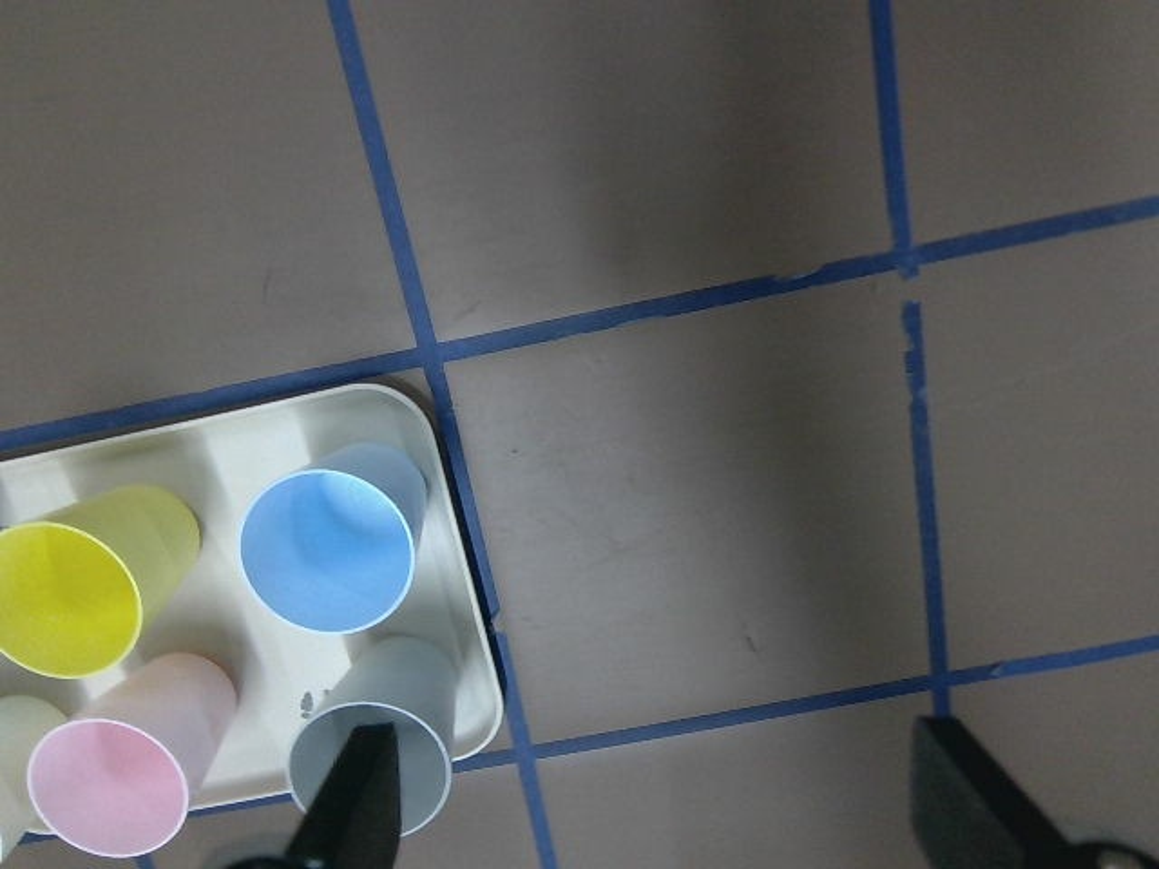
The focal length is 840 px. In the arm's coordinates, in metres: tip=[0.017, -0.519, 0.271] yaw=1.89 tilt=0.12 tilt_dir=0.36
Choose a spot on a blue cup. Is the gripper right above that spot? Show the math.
Blue cup: at (332, 533)
Going straight down, the gripper lands at: (608, 424)
Gap right in the image: about -0.142 m
Gap up in the image: about -0.050 m
Image right, in the arm's axes = (cos(yaw), sin(yaw)) = (cos(1.89), sin(1.89)) = (-0.314, 0.949)
Image up, in the arm's axes = (-sin(yaw), cos(yaw)) = (-0.949, -0.314)
Move = gap right * image right + gap up * image up = -0.142 * (-0.314, 0.949) + (-0.050) * (-0.949, -0.314) = (0.092, -0.119) m
Target = tip + move = (0.017, -0.519) + (0.092, -0.119) = (0.109, -0.638) m
Length of the move = sqrt(0.092^2 + (-0.119)^2) = 0.150 m
Lined up (within 0.02 m)? 0.150 >= 0.02, so no
